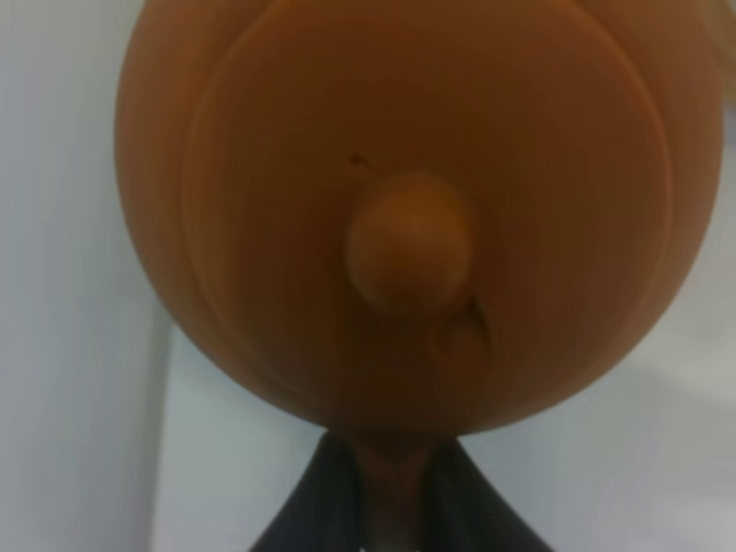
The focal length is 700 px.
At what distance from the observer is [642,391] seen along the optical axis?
0.199m

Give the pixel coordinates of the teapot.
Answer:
(391, 207)

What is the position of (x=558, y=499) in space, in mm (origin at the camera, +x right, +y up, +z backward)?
(59, -70, -216)

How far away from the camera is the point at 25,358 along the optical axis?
1.096 feet

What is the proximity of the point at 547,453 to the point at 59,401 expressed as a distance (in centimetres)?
23.4

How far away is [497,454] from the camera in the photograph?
0.229 m

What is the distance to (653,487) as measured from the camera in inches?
7.76

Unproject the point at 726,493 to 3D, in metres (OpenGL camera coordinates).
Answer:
(0.093, -0.058, -0.183)

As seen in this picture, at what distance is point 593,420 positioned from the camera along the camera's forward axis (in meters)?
0.208

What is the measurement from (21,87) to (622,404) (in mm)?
261

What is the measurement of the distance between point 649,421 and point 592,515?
35mm

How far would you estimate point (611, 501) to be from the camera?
205 mm

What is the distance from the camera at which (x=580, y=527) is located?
21.1 centimetres

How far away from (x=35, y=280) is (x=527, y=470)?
0.233 m

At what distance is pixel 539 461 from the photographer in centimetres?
21.9
